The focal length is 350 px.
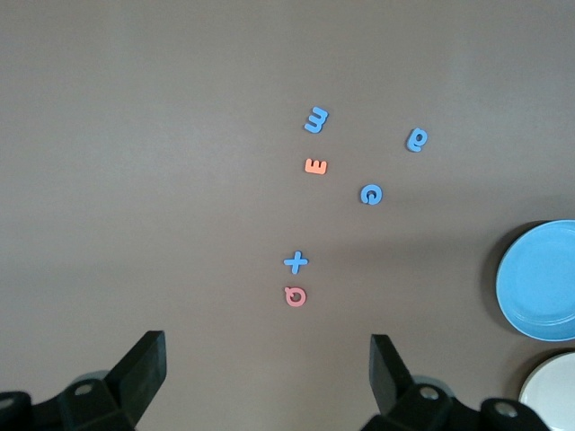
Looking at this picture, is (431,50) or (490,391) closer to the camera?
(431,50)

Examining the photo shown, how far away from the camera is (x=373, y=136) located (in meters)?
0.542

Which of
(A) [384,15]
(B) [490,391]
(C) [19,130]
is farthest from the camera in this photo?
(B) [490,391]

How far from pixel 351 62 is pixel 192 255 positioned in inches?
15.58

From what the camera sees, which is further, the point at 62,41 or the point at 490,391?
the point at 490,391

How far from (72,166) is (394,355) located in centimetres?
59.9

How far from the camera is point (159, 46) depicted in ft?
1.742

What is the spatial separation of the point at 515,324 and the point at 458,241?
0.162 m

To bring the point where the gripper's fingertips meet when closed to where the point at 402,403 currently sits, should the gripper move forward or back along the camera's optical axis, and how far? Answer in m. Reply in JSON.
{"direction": "back", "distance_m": 0.062}

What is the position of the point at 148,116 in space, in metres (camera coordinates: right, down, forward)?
(-0.223, -0.162, 0.546)

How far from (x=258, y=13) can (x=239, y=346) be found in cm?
53.5

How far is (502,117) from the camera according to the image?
53.4 cm

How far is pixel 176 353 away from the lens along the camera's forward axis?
60.1 centimetres

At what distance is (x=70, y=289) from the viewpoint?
0.589 metres

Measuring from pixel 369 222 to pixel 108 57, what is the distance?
1.589 ft

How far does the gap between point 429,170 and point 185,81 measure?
40.6 centimetres

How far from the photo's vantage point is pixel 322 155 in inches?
21.58

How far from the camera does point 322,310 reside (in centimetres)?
58.3

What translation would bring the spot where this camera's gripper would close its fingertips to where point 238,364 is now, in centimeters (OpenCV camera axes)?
(-7.9, 18.9, 43.7)

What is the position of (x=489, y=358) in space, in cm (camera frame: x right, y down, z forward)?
(33.9, 23.8, 58.8)

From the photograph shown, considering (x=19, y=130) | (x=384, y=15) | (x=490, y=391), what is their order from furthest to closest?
(x=490, y=391)
(x=19, y=130)
(x=384, y=15)

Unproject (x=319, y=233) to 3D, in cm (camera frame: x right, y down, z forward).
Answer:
(4.7, 2.4, 56.5)

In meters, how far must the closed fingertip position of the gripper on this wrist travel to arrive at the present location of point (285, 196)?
0.406

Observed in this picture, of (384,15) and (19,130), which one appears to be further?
(19,130)

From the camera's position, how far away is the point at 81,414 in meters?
0.093

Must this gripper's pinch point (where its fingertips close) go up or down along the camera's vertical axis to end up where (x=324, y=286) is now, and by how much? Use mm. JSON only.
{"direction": "down", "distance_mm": 50}

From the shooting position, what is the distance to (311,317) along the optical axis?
586 millimetres
